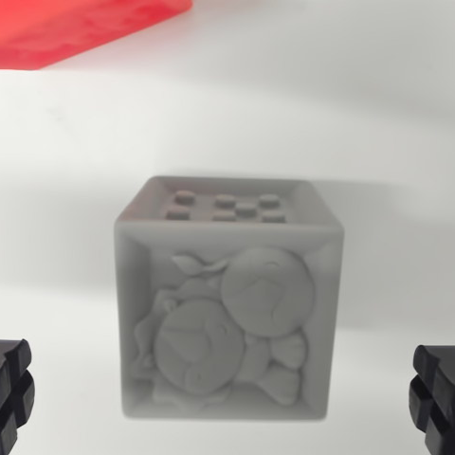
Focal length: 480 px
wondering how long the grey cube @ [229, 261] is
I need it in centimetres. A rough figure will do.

7 cm

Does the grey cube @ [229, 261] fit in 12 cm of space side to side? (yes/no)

yes

